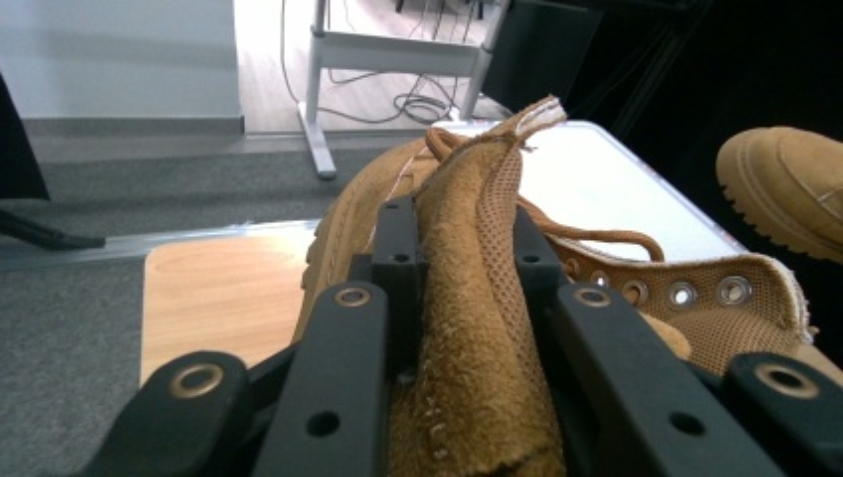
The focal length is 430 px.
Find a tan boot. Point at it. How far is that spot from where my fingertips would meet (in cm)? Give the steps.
Where the fingertips would meet: pixel (440, 219), depth ≈ 10.8 cm
Tan boot: pixel (780, 163), depth ≈ 41.5 cm
Forward = object depth − fingertip depth = 41.5 − 10.8 = 30.7 cm
Right of the fingertips ≈ 34.4 cm
Down from the fingertips ≈ -6.8 cm
Straight-line distance = √(forward² + right² + down²) = √(30.7² + 34.4² + (-6.8)²) = 46.6 cm
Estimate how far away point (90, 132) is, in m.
1.44
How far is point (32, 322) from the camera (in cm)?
97.0
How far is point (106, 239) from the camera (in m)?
1.17
